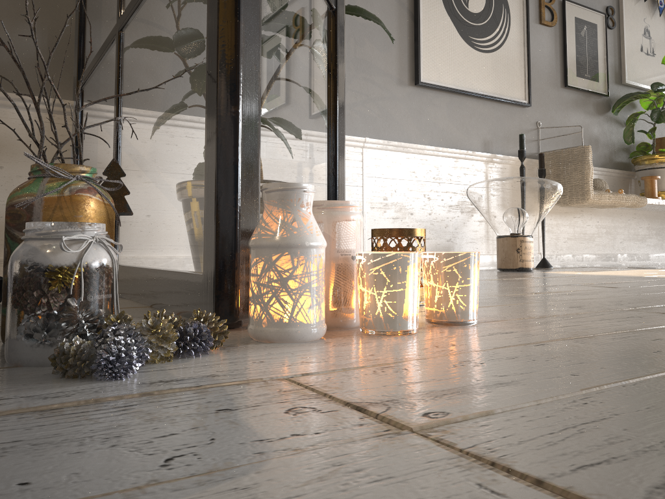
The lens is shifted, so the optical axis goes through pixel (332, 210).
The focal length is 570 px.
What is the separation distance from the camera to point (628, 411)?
37cm

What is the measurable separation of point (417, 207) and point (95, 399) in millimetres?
2402

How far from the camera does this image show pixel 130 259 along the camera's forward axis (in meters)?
1.21

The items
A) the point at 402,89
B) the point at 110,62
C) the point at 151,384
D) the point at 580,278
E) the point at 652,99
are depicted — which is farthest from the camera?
the point at 652,99

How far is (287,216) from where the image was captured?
0.64 m

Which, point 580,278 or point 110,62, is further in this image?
point 580,278

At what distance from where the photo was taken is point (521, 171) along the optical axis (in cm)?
294

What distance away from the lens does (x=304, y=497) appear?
0.24m

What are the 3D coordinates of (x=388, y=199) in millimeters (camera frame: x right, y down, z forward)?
(254, -48, 2626)

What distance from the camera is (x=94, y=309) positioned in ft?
1.71

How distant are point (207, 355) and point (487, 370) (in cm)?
26

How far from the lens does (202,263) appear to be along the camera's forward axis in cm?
83

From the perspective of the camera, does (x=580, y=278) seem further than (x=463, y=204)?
No

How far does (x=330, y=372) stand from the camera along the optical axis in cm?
48

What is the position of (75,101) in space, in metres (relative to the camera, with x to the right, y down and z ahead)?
(-0.85, -0.36, 1.89)

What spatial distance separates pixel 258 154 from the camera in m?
0.80

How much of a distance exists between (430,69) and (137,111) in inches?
73.7

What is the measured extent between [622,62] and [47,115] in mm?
3385

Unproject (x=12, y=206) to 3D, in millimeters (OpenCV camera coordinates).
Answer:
(-342, -4, 615)

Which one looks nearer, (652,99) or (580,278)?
(580,278)

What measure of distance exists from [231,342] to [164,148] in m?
0.50

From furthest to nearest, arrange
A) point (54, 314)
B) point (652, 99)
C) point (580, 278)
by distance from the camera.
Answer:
point (652, 99)
point (580, 278)
point (54, 314)

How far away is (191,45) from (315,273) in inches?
18.6
